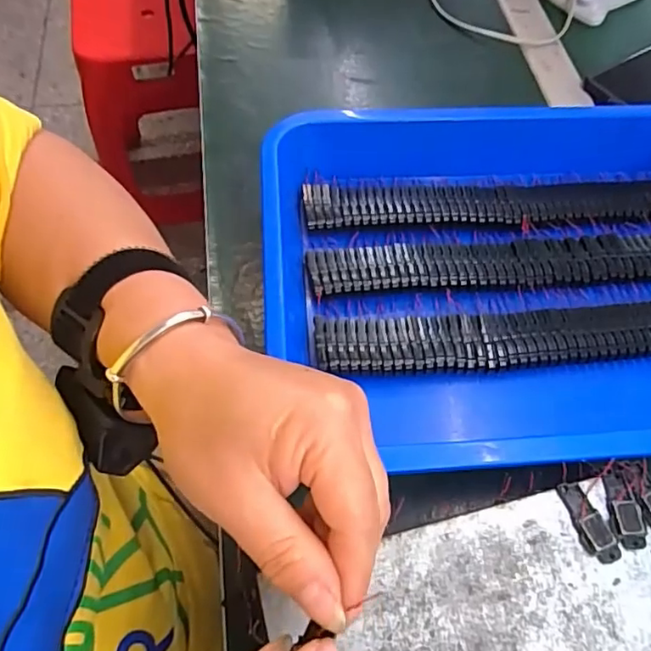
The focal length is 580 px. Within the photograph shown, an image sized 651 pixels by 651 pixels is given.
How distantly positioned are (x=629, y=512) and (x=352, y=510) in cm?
16.7

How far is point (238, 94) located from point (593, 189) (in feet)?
0.984

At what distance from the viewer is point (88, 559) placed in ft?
0.837

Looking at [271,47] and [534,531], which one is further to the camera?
[271,47]

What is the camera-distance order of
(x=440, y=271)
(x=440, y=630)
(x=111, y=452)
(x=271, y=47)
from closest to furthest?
1. (x=440, y=630)
2. (x=111, y=452)
3. (x=440, y=271)
4. (x=271, y=47)

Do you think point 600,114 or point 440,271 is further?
point 600,114

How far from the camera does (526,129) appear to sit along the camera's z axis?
427mm

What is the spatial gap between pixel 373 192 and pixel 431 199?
0.140 feet

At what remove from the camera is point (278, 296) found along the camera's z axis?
0.348 m

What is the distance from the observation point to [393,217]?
406mm

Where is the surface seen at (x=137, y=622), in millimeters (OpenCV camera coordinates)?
(-97, 154, 299)

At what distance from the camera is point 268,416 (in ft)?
0.633

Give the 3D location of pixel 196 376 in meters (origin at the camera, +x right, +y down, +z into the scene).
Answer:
(-0.047, 0.019, 0.214)

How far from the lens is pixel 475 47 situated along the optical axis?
1.786 ft

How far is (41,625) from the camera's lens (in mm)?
225

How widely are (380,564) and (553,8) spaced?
56.9 centimetres

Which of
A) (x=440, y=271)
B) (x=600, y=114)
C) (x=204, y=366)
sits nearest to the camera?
(x=204, y=366)

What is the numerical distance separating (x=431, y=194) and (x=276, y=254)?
0.134m

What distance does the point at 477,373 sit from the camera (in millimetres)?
351

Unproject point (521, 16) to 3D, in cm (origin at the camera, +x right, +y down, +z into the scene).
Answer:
(19.4, -30.2, 56.7)

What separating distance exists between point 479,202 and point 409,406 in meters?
0.166

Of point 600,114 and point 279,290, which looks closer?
point 279,290

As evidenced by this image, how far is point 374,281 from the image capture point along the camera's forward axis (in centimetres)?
37.6
